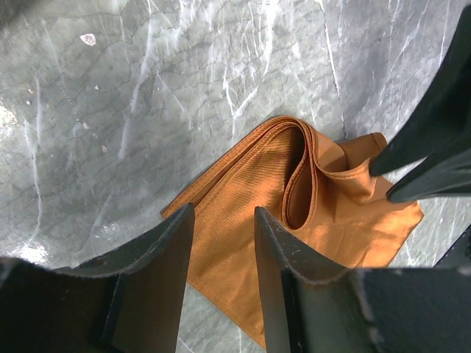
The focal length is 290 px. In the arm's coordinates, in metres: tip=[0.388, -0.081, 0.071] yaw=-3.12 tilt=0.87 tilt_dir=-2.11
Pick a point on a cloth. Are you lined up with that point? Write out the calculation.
Cloth: at (313, 182)
Where the gripper would land if it went straight down: (182, 191)
Offset right in the picture ≈ 0.095 m
Offset up in the picture ≈ 0.003 m
Picture right, in the arm's axes = (cos(yaw), sin(yaw)) = (cos(-3.12), sin(-3.12)) = (-1.000, -0.022)
Picture up, in the arm's axes = (-sin(yaw), cos(yaw)) = (0.022, -1.000)
Move = offset right × picture right + offset up × picture up = 0.095 × (-1.000, -0.022) + 0.003 × (0.022, -1.000) = (-0.095, -0.005) m
Target = tip + move = (0.388, -0.081) + (-0.095, -0.005) = (0.293, -0.086) m
Length of the move = √((-0.095)² + (-0.005)²) = 0.095 m
Lined up (within 0.02 m)? 0.095 ≥ 0.02, so no
